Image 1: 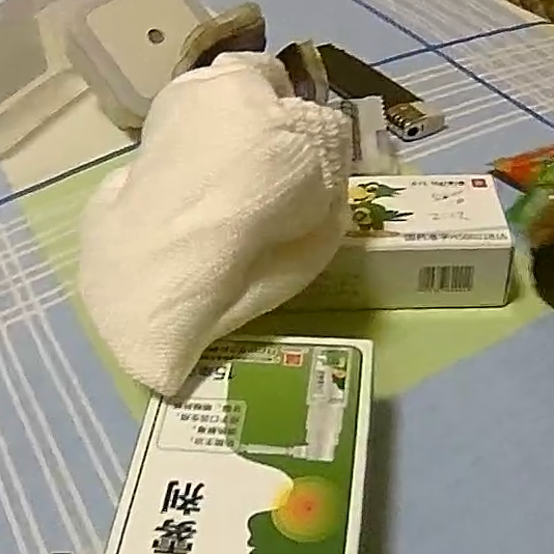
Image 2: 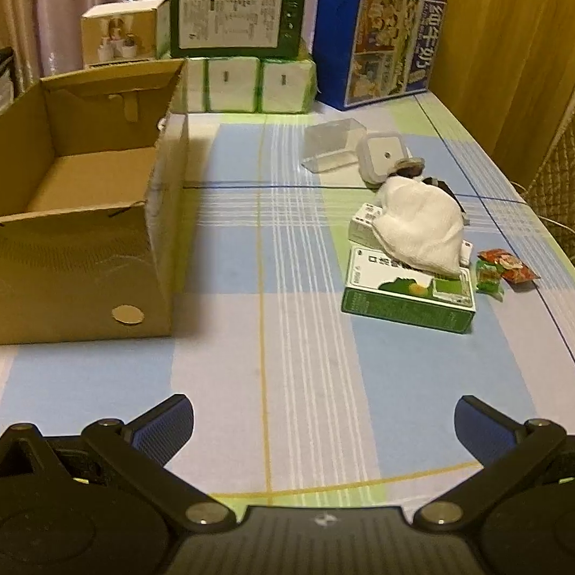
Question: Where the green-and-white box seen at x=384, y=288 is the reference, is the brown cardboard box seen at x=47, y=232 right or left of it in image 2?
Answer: Left.

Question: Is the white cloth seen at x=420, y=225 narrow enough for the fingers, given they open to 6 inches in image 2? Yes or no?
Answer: Yes.

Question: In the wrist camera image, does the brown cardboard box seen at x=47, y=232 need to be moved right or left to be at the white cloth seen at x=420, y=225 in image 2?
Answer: Right.

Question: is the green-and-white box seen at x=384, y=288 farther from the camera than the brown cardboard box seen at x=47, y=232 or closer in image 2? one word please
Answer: Farther.

